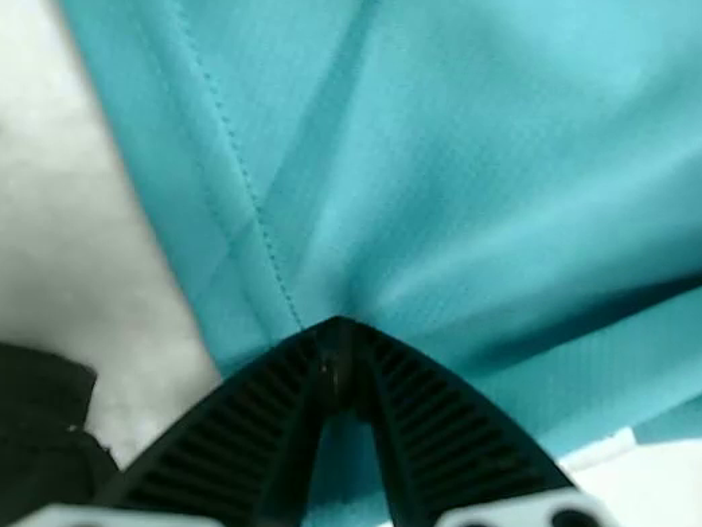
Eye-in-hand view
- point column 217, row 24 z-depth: 9.7 centimeters
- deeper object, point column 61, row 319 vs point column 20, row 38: point column 61, row 319
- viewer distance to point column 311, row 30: 9.9 centimeters
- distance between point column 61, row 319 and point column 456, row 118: 8.3 centimeters
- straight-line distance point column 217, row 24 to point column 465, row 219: 5.4 centimeters
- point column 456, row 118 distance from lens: 10.7 centimeters
